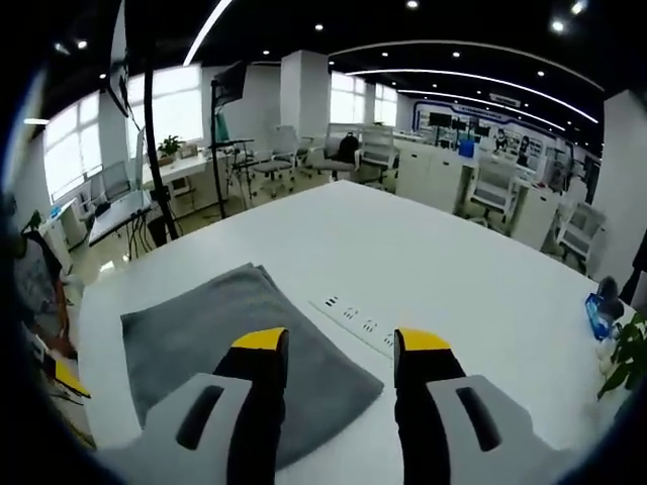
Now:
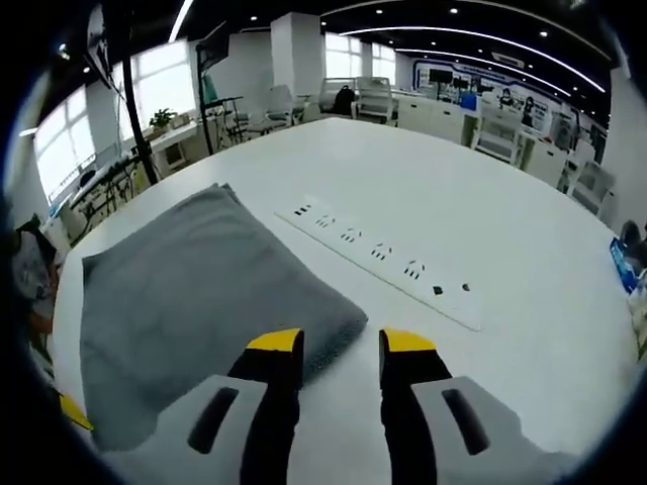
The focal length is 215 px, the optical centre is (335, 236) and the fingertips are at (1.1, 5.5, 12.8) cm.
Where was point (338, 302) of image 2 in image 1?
[360, 375]
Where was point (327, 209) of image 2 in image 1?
[349, 300]
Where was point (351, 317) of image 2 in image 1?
[372, 386]
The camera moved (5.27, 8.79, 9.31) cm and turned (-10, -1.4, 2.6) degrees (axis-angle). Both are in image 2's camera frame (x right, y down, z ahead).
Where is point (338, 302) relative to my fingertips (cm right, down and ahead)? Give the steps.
Same point in image 1: (360, 375)
Lens distortion: too large to triangulate
Depth ≈ 17.6 cm
Right of the camera ≈ 0.2 cm
Down from the camera ≈ 5.6 cm
From the fingertips = (right, down, depth) - fingertips = (0.2, 5.6, 17.6) - (1.1, 5.5, 12.8) = (-0.9, 0.1, 4.8) cm
Between the fingers? no
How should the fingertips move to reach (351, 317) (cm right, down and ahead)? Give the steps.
Same point in image 1: (372, 386)
Lens distortion: too large to triangulate
Depth ≈ 16.7 cm
Right of the camera ≈ 1.3 cm
Down from the camera ≈ 6.7 cm
From the fingertips = (right, down, depth) - fingertips = (1.3, 6.7, 16.7) - (1.1, 5.5, 12.8) = (0.2, 1.2, 3.9) cm
Between the fingers? no
